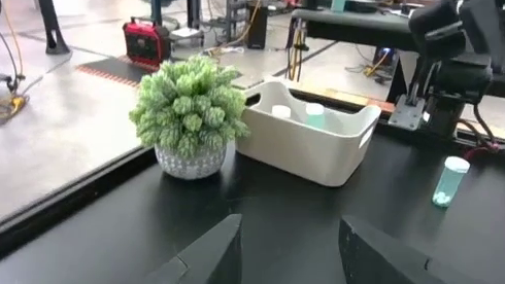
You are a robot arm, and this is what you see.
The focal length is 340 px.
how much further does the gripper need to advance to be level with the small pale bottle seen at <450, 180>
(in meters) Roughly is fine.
0.29 m
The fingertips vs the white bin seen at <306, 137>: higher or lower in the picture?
lower
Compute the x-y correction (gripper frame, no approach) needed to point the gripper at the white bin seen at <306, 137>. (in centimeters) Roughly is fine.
right by 4 cm, down by 5 cm
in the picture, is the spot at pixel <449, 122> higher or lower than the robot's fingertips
higher
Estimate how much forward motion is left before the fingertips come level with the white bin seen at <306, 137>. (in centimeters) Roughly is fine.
31 cm
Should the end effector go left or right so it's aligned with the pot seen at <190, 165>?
left
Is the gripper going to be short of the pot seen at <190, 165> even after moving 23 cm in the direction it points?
yes
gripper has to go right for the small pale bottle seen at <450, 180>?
yes
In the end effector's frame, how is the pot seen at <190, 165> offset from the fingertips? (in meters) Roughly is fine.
left by 0.10 m, down by 0.08 m, forward by 0.29 m
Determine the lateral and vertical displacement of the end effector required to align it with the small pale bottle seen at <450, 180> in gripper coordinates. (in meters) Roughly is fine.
right by 0.22 m, down by 0.10 m
